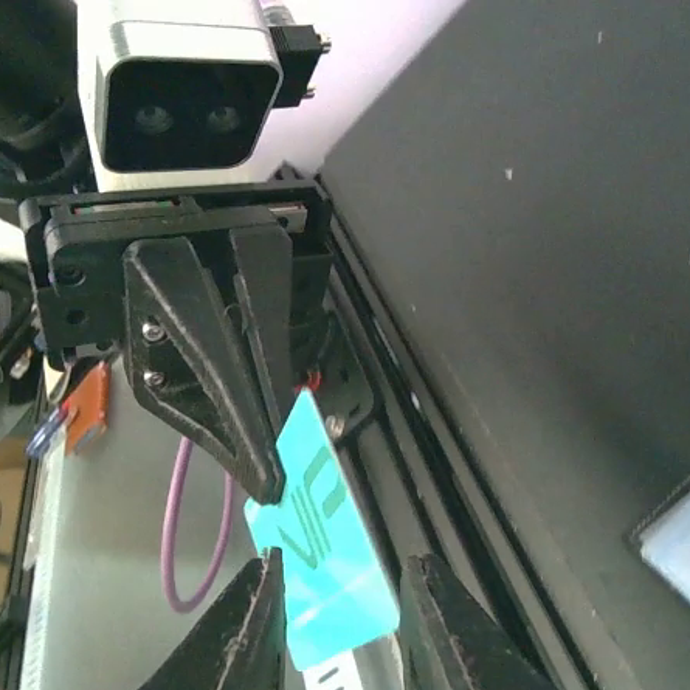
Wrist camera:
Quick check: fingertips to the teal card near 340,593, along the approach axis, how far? roughly 1.0 inches
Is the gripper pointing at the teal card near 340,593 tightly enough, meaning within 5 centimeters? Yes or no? yes
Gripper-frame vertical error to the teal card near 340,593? 1.1 inches down
